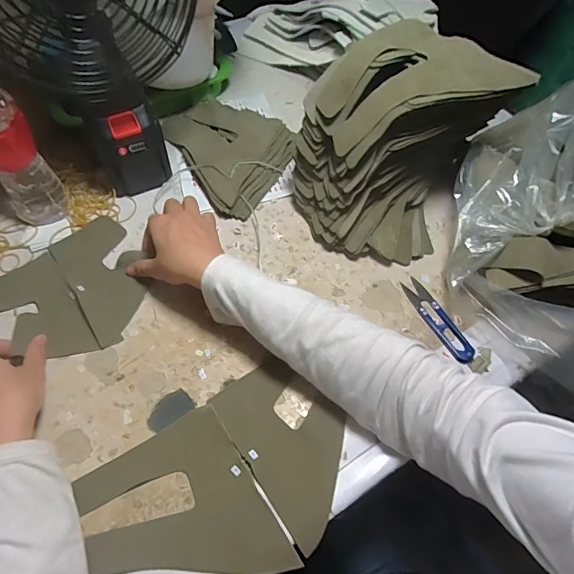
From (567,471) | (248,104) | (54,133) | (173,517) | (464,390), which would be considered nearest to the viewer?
(567,471)

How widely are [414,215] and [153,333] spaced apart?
0.320 m

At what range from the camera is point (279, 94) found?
63.5 cm

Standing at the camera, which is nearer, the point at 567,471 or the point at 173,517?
the point at 567,471

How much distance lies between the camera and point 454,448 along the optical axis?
0.919 feet

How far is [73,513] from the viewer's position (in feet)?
1.041

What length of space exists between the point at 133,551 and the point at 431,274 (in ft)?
1.247

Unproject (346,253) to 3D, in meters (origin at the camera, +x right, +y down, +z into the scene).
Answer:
(0.067, -0.038, 0.467)

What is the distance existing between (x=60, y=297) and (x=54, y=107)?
272 mm

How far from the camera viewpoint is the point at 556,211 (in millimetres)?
382

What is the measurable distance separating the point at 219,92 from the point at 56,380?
467mm

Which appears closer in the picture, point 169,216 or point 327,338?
point 327,338

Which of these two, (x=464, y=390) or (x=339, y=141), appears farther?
(x=339, y=141)

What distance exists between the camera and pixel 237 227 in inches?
19.42

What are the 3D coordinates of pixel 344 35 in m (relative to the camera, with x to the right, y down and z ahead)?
(0.076, -0.334, 0.548)

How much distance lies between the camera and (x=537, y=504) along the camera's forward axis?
233mm

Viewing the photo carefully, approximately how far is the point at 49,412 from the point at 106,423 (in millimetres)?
53

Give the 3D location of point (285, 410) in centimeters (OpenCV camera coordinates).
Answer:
(-0.2, 11.3, 38.0)

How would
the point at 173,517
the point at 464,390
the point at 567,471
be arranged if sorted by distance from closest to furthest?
the point at 567,471 < the point at 464,390 < the point at 173,517

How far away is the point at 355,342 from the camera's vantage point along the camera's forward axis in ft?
1.118

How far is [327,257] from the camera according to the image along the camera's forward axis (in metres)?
0.474

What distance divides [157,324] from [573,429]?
0.356 metres

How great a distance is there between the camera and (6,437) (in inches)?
12.14
